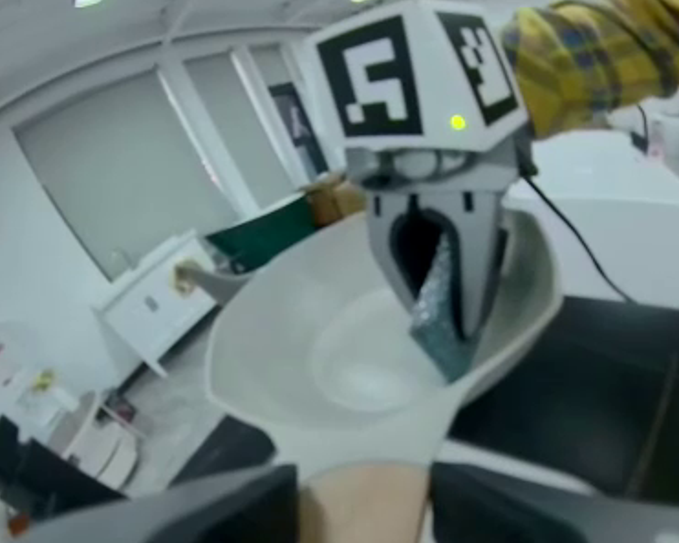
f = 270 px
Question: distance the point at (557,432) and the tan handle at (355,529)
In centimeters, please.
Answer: 17.2 centimeters

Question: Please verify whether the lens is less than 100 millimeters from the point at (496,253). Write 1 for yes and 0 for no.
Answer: 0

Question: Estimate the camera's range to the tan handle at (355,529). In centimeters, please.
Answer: 6.7 centimeters

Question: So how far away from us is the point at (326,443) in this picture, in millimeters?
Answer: 107 millimeters

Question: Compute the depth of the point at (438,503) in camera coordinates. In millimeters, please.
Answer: 67 millimeters

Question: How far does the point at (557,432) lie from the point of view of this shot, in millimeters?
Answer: 141 millimeters

